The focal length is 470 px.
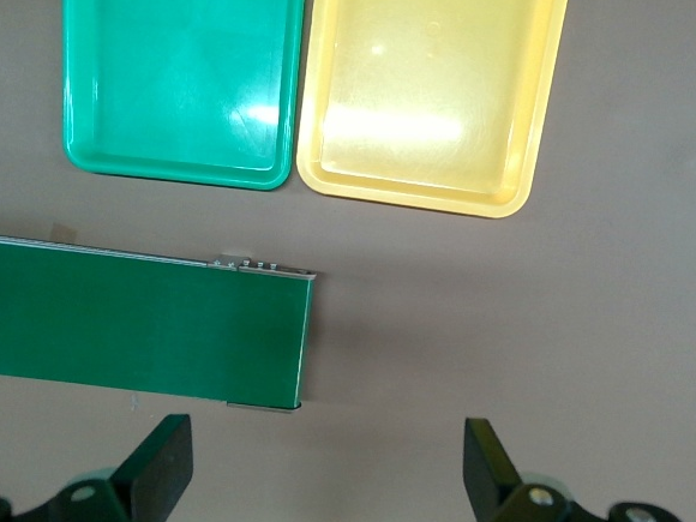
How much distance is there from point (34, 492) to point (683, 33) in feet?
3.22

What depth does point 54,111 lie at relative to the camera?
1.763ft

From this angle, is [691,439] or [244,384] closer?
[244,384]

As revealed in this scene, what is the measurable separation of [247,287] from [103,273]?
0.15 metres

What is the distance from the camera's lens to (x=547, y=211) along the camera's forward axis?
0.55 meters

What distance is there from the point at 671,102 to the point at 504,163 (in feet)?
0.67

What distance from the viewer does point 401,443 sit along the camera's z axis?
602mm

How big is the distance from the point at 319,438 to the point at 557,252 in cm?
38.0

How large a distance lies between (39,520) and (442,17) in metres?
0.55

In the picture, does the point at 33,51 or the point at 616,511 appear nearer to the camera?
the point at 616,511

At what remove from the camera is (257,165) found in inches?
21.37

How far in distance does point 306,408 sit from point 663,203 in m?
0.51

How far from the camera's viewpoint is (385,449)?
0.60m

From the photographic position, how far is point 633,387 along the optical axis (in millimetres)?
583

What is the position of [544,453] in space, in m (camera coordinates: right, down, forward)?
(0.259, 0.254, 0.601)

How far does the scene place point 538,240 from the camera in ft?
1.81

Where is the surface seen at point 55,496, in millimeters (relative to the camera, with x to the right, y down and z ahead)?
(-66, 53, 106)

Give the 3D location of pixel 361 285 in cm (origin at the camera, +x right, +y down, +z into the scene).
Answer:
(1.7, 2.9, 56.6)

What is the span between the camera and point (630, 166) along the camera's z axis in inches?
21.08

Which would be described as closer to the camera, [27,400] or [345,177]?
[345,177]

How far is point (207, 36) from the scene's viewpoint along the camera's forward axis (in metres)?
0.52

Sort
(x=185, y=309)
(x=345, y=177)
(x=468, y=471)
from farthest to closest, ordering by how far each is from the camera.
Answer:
1. (x=345, y=177)
2. (x=185, y=309)
3. (x=468, y=471)

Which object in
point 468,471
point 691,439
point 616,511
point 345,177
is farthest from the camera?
point 691,439
